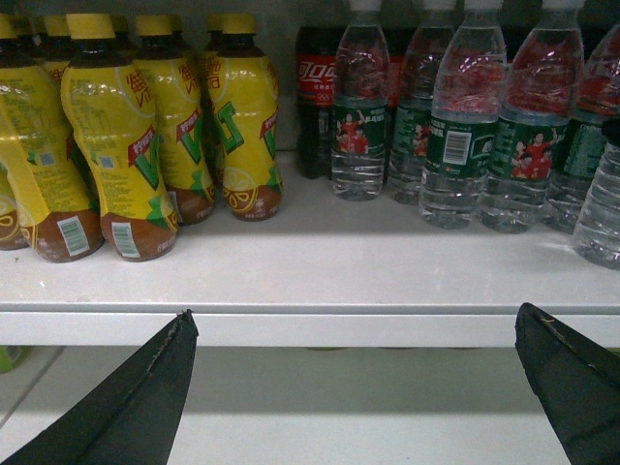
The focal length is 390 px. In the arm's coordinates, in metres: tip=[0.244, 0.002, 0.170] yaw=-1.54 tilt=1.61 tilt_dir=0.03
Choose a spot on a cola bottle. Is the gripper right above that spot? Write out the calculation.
Cola bottle: at (315, 108)
Where the gripper would land: below the picture
Error right in the picture ≈ -0.008 m
Error up in the picture ≈ 0.425 m
Picture right, in the arm's axes = (cos(yaw), sin(yaw)) = (cos(-1.54), sin(-1.54)) = (0.031, -1.000)
Picture up, in the arm's axes = (-sin(yaw), cos(yaw)) = (1.000, 0.031)
Move = error right · picture right + error up · picture up = -0.008 · (0.031, -1.000) + 0.425 · (1.000, 0.031) = (0.425, 0.021) m
Goal = tip + move = (0.244, 0.002) + (0.425, 0.021) = (0.669, 0.023) m
Length of the move = √(0.425² + 0.021²) = 0.426 m
Lined up (within 0.02 m)? 0.426 ≥ 0.02, so no
